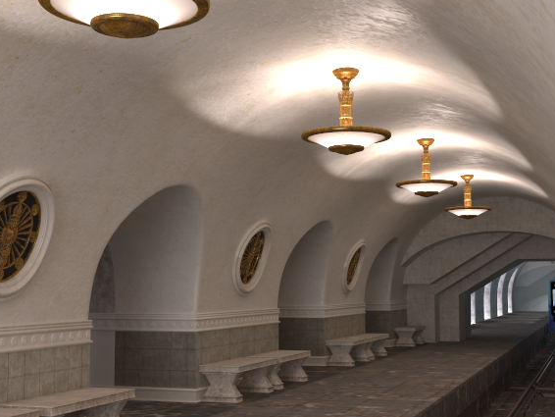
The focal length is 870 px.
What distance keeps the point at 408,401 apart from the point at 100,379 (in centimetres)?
442

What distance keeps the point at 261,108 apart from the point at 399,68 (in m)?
1.87

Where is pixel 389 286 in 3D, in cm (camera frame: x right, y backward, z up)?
(304, -2341, -209)

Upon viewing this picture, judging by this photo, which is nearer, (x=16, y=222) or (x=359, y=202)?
(x=16, y=222)

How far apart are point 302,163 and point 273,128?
202cm

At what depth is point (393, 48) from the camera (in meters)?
8.56

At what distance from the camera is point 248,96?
9968 millimetres

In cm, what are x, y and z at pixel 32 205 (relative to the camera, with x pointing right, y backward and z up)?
(-233, -836, 3)

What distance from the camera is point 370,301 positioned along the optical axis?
77.3 ft

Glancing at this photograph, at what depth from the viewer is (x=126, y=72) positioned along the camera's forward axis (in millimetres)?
8090

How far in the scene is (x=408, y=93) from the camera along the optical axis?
1083 centimetres

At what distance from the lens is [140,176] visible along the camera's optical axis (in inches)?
386

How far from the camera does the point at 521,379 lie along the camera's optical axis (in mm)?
24609

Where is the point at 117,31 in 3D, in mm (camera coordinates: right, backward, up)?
(-940, -5137, 1036)

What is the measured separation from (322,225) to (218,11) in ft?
31.7

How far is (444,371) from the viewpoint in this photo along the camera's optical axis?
16.4m

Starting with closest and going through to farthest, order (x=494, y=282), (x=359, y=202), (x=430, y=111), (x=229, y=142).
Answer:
1. (x=229, y=142)
2. (x=430, y=111)
3. (x=359, y=202)
4. (x=494, y=282)

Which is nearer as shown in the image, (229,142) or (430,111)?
(229,142)

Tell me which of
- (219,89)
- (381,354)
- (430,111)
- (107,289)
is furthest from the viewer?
(381,354)

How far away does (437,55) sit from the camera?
26.8 ft

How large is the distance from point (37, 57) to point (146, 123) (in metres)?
2.13

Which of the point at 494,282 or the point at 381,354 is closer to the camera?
the point at 381,354

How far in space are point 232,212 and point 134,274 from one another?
5.46 ft
